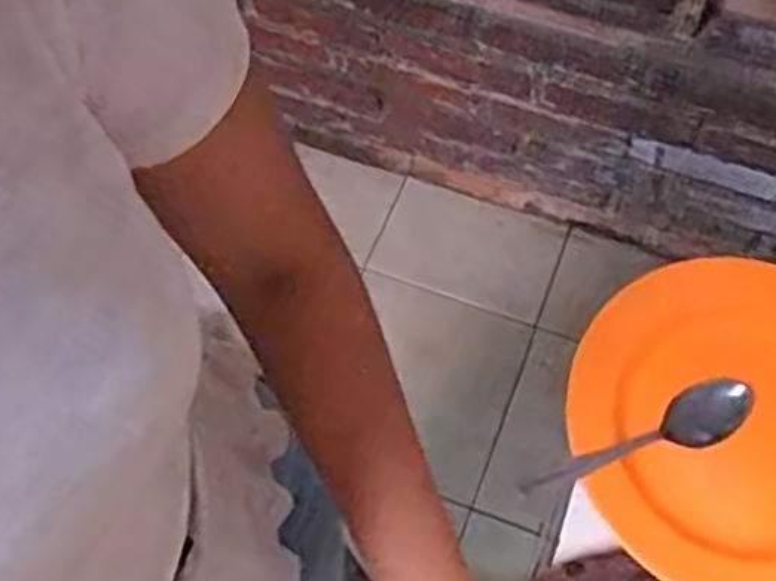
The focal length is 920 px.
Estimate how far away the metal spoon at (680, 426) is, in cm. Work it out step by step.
Edges: (520, 488), (753, 395)
Actual span across the line of sight ≈ 15.4 cm
Apparent span = √((753 − 520)² + (488 − 395)²) = 251 px
Distance = focal length × actual span / apparent span = 920 × 15.4 / 251 = 56.4 cm
